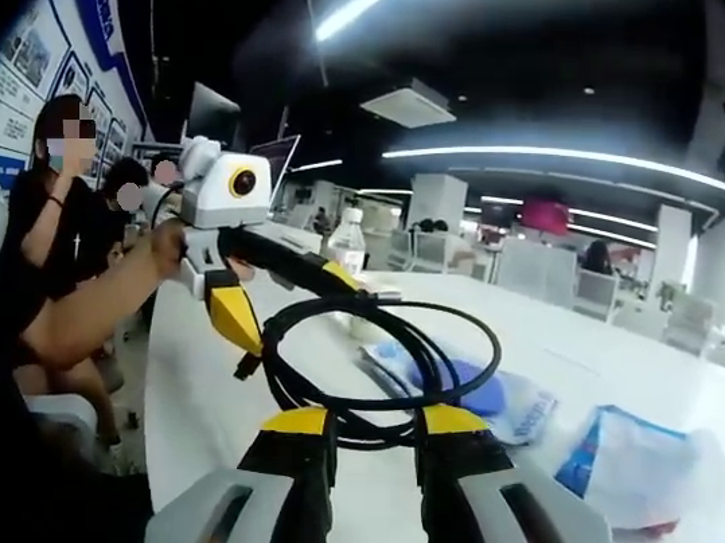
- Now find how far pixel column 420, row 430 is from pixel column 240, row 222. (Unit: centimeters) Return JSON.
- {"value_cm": 23}
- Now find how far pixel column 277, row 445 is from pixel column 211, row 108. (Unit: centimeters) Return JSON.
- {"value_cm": 187}
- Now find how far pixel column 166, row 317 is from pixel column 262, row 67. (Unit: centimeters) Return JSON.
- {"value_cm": 87}
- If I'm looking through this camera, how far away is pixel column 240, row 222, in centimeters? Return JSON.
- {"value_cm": 24}
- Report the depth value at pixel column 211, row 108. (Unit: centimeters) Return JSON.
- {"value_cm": 134}
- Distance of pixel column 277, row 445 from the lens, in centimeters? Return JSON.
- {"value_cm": 7}
